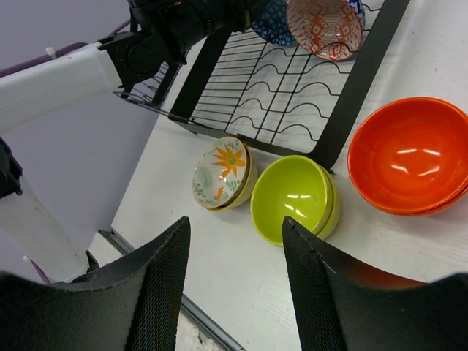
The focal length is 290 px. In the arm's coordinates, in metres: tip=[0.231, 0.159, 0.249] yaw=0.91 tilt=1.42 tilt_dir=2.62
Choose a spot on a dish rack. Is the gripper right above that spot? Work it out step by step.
Dish rack: pixel (288, 102)
Spot straight below the gripper: (390, 275)
Error right in the picture ≈ -0.083 m
Error up in the picture ≈ 0.278 m
Picture right, in the arm's axes = (cos(yaw), sin(yaw)) = (cos(0.91), sin(0.91)) = (0.614, 0.790)
Picture up, in the arm's axes = (-sin(yaw), cos(yaw)) = (-0.790, 0.614)
Move = error right × picture right + error up × picture up = -0.083 × (0.614, 0.790) + 0.278 × (-0.790, 0.614) = (-0.271, 0.105) m
Target = tip + move = (0.231, 0.159) + (-0.271, 0.105) = (-0.040, 0.264) m
Distance to move = √((-0.271)² + 0.105²) = 0.291 m
Lined up (within 0.02 m)? 0.291 ≥ 0.02, so no
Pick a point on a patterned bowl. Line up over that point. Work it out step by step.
Patterned bowl: pixel (220, 173)
Spot straight below the gripper: (390, 275)
Error right in the picture ≈ -0.230 m
Error up in the picture ≈ 0.198 m
Picture right, in the arm's axes = (cos(yaw), sin(yaw)) = (cos(0.91), sin(0.91)) = (0.614, 0.790)
Picture up, in the arm's axes = (-sin(yaw), cos(yaw)) = (-0.790, 0.614)
Move = error right × picture right + error up × picture up = -0.230 × (0.614, 0.790) + 0.198 × (-0.790, 0.614) = (-0.298, -0.060) m
Target = tip + move = (0.231, 0.159) + (-0.298, -0.060) = (-0.067, 0.099) m
Distance to move = √((-0.298)² + (-0.060)²) = 0.304 m
Already lined up (within 0.02 m)? 0.304 ≥ 0.02, so no
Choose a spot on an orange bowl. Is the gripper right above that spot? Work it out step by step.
Orange bowl: pixel (408, 151)
Spot straight below the gripper: (390, 275)
Error right in the picture ≈ 0.058 m
Error up in the picture ≈ 0.115 m
Picture right, in the arm's axes = (cos(yaw), sin(yaw)) = (cos(0.91), sin(0.91)) = (0.614, 0.790)
Picture up, in the arm's axes = (-sin(yaw), cos(yaw)) = (-0.790, 0.614)
Move = error right × picture right + error up × picture up = 0.058 × (0.614, 0.790) + 0.115 × (-0.790, 0.614) = (-0.055, 0.116) m
Target = tip + move = (0.231, 0.159) + (-0.055, 0.116) = (0.176, 0.275) m
Distance to move = √((-0.055)² + 0.116²) = 0.128 m
Lined up (within 0.02 m)? 0.128 ≥ 0.02, so no
